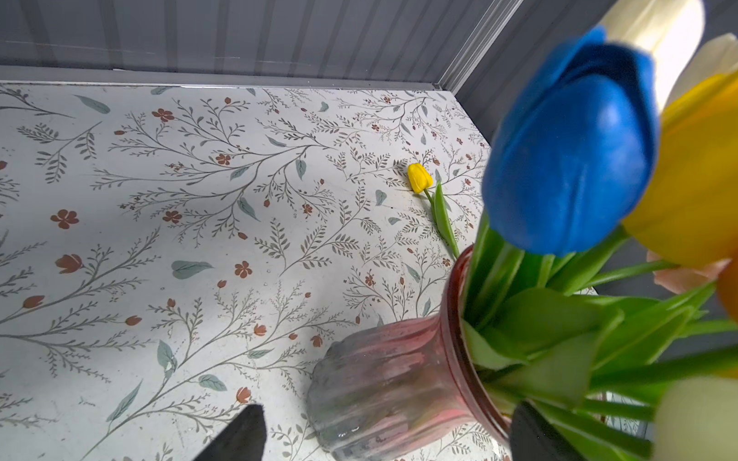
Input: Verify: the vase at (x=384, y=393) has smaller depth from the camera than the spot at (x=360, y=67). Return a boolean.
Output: True
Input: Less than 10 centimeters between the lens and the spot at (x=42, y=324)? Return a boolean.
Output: False
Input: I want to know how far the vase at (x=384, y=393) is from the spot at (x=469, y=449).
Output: 214 millimeters.
